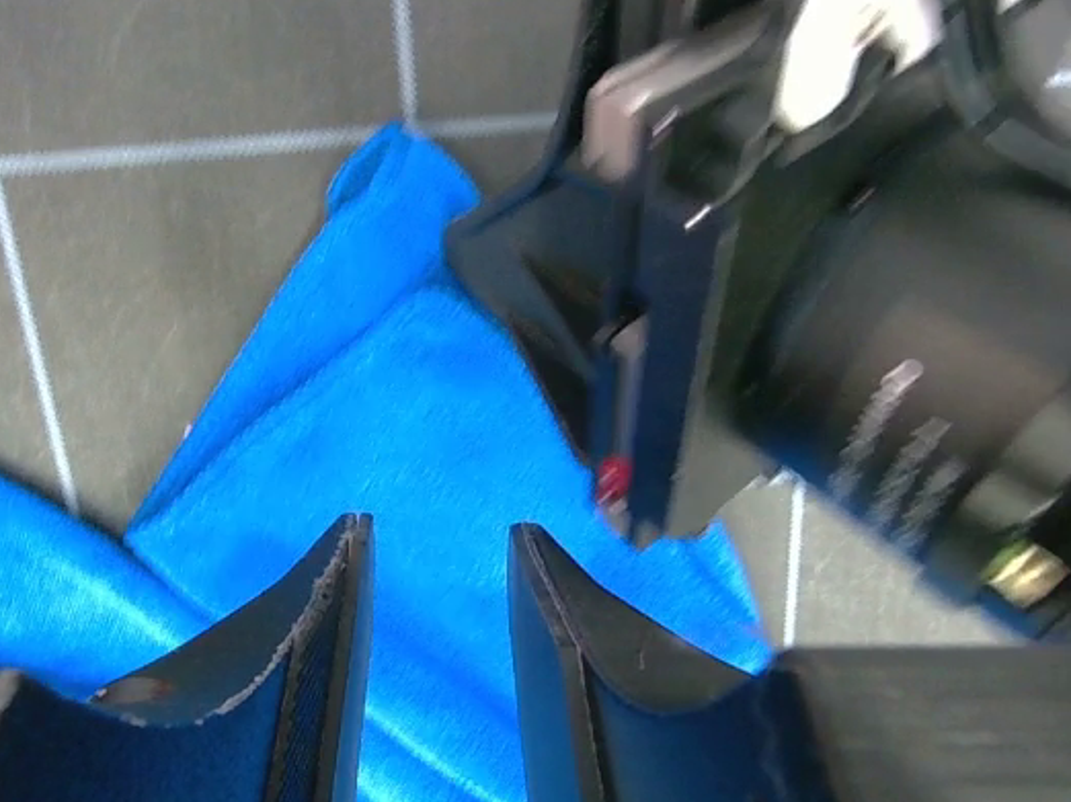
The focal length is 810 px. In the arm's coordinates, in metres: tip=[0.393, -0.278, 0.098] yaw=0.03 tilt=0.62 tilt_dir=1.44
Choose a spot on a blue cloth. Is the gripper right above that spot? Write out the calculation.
Blue cloth: pixel (376, 396)
Where the gripper would land: (412, 431)
Offset right in the picture: about -0.010 m
Offset up in the picture: about 0.010 m
Picture right, in the arm's axes = (cos(yaw), sin(yaw)) = (cos(0.03), sin(0.03)) = (1.000, 0.030)
Picture up, in the arm's axes = (-sin(yaw), cos(yaw)) = (-0.030, 1.000)
Move = offset right * picture right + offset up * picture up = -0.010 * (1.000, 0.030) + 0.010 * (-0.030, 1.000) = (-0.010, 0.010) m
New position = tip + move = (0.393, -0.278) + (-0.010, 0.010) = (0.383, -0.268) m
Length of the move = sqrt((-0.010)^2 + 0.010^2) = 0.014 m
Lined up (within 0.02 m)? 0.014 < 0.02, so yes
